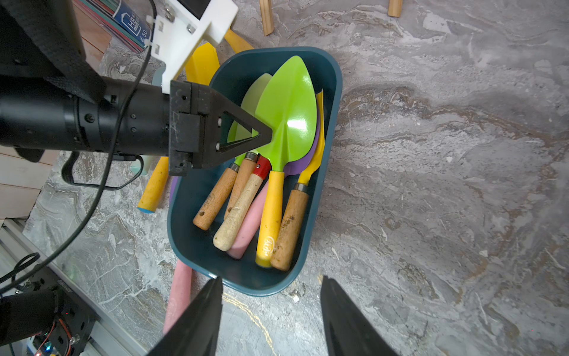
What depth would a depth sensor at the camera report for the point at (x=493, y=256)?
About 181 millimeters from the camera.
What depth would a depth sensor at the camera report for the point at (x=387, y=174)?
About 226 millimeters from the camera.
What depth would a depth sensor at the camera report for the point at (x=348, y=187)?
About 237 millimeters from the camera.
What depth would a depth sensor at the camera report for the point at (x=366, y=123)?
About 247 millimeters from the camera.
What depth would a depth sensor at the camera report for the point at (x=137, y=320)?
About 293 millimeters from the camera.
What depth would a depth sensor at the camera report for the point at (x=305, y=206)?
About 221 millimeters from the camera.
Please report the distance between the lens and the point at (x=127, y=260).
The depth is 326 millimeters.
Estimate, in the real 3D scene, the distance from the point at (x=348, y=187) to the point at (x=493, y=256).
Roughly 136 millimeters.
